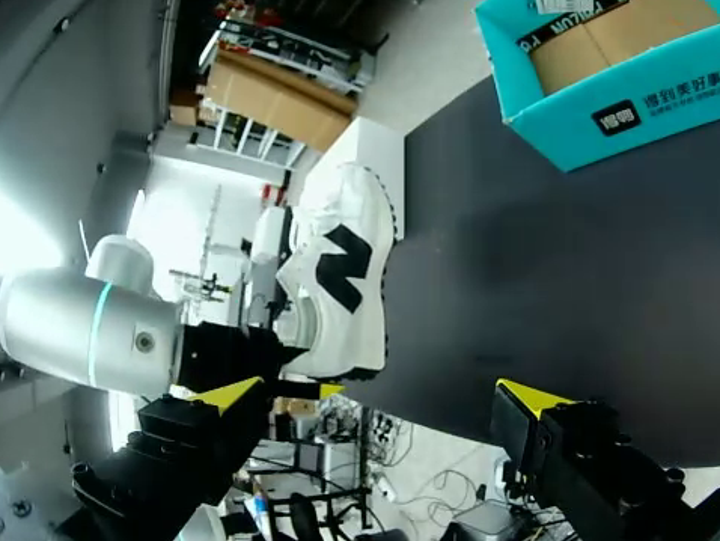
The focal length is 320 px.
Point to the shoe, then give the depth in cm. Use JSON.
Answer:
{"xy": [335, 279], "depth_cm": 36.4}

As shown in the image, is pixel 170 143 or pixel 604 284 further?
pixel 170 143

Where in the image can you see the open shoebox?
(637, 30)

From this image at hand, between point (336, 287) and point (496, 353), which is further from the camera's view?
point (496, 353)

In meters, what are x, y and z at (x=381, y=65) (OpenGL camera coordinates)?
(0.203, 2.259, -2.997)

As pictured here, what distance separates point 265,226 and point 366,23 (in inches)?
147.37

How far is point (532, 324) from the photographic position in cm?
40.9

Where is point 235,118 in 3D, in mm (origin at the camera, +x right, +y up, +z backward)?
(-1967, 2355, -4311)

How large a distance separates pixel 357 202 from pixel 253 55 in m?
3.458

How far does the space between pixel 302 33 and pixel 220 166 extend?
268.5 centimetres

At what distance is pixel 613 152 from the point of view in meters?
0.309

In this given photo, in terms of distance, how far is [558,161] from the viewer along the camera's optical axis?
36.7 centimetres

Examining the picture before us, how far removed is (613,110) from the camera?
0.783 feet

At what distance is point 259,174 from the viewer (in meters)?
5.066

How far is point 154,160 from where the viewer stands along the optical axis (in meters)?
4.222

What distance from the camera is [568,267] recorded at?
37.1 centimetres

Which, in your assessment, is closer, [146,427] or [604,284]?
[146,427]

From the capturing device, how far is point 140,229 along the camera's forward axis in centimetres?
395.0

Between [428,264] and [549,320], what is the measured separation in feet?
0.975
